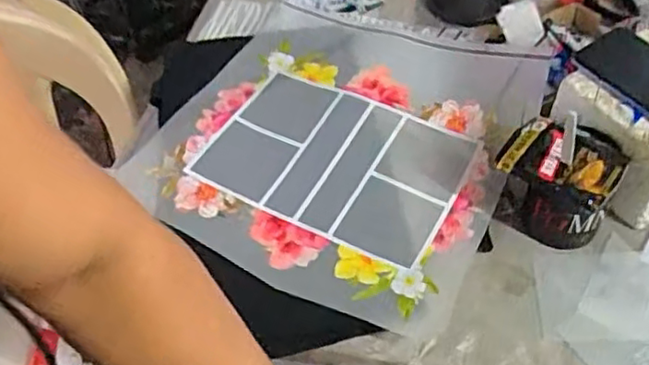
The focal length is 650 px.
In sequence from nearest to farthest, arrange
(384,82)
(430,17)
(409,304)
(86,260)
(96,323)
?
1. (86,260)
2. (96,323)
3. (409,304)
4. (384,82)
5. (430,17)

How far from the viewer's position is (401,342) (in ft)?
1.834

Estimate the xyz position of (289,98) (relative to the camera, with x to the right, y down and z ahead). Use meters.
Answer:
(-0.038, -0.095, 0.746)

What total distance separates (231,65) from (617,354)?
0.537 meters

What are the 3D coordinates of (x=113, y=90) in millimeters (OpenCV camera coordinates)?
(-249, -109, 816)

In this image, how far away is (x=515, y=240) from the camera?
2.093 feet

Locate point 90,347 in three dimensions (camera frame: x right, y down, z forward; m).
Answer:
(-0.138, 0.099, 0.405)

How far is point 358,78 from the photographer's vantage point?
0.739 metres

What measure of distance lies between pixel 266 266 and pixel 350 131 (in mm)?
187

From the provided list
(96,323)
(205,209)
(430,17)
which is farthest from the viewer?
(430,17)

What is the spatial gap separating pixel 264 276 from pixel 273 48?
0.322m

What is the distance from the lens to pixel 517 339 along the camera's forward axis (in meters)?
0.566

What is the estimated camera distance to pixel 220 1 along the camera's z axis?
0.926 meters

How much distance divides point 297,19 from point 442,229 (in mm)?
375

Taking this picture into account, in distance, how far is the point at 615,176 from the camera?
0.546 meters

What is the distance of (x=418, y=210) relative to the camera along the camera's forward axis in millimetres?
635

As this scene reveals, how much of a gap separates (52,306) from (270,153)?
0.352 m

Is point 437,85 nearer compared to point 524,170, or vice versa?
point 524,170

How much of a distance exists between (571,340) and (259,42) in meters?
0.510

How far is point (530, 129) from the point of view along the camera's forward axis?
59.9cm

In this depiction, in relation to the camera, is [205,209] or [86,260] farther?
[205,209]

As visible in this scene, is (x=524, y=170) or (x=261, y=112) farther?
(x=261, y=112)

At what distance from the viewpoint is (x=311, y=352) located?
1.907 feet
